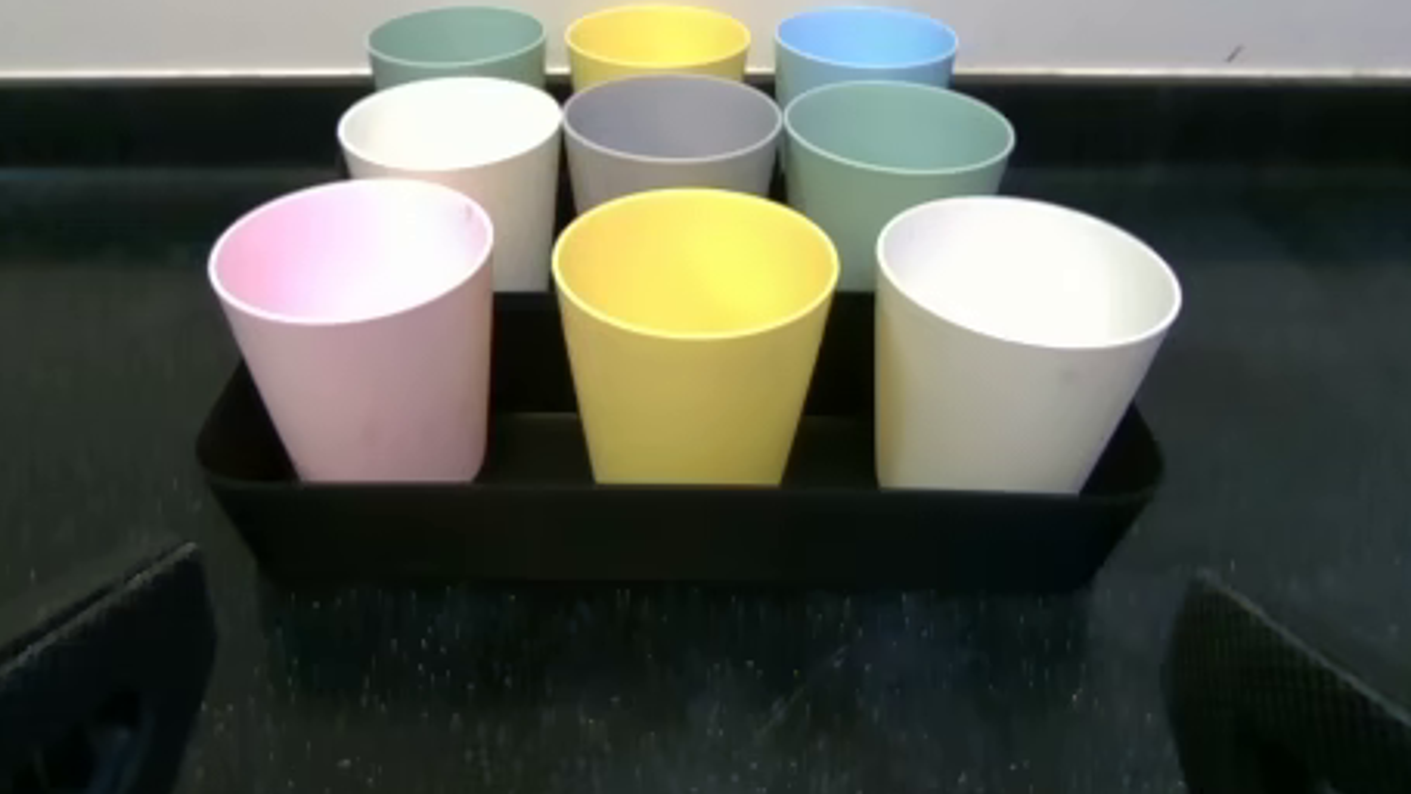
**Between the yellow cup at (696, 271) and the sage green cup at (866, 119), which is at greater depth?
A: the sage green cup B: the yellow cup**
A

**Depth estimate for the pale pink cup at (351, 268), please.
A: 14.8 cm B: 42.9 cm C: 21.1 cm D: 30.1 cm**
D

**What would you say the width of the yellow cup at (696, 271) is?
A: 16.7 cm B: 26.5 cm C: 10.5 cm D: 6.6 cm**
D

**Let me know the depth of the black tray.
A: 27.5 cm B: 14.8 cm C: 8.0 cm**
A

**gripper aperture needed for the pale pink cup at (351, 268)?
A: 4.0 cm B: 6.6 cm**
B

